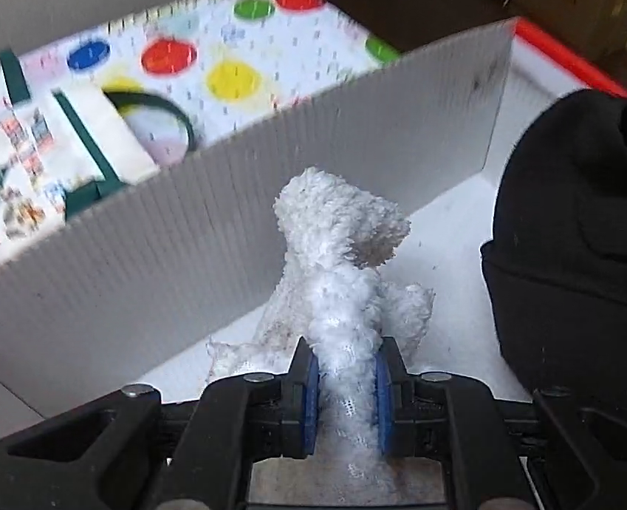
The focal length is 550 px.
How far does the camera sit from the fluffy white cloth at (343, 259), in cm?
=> 16.3 centimeters.
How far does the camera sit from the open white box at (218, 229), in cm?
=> 21.8 centimeters.
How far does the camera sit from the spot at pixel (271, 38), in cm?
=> 40.5 centimeters.
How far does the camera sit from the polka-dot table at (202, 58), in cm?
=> 39.3 centimeters.
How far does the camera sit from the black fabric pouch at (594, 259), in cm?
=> 16.3 centimeters.
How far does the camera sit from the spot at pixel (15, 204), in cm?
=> 28.7 centimeters.
